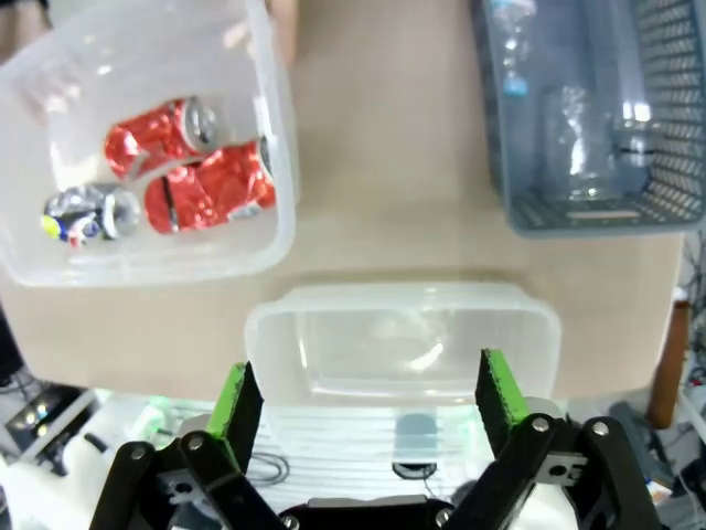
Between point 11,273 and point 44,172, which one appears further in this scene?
point 11,273

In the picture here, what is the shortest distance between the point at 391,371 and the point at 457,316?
114mm

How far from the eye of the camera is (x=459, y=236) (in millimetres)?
413

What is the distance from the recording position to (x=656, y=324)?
16.22 inches

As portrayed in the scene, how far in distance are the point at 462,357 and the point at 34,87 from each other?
712mm

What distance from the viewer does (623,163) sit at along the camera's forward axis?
346 millimetres

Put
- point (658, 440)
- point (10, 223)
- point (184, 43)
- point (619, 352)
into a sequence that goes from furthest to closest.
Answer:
point (658, 440) > point (10, 223) > point (619, 352) > point (184, 43)

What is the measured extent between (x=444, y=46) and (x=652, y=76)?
0.761ft

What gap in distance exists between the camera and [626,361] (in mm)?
442

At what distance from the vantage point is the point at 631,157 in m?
0.341

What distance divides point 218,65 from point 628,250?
0.500 meters

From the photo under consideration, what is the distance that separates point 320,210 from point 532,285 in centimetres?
25.0

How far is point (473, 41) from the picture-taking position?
32.9cm

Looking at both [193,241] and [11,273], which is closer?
[193,241]

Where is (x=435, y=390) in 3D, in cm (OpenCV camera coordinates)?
(10.6, 15.2, 50.0)

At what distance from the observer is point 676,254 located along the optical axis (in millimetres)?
373

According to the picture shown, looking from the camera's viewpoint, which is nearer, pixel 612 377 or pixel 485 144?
pixel 485 144

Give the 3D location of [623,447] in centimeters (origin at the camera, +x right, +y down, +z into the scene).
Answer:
(6.8, 4.4, 7.7)

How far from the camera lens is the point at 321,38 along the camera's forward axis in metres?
0.350

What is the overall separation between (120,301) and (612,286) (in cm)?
66.4

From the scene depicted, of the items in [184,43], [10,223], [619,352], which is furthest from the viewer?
[10,223]

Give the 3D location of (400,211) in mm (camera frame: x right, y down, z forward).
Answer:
(50, -64, 412)

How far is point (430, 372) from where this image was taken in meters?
0.489
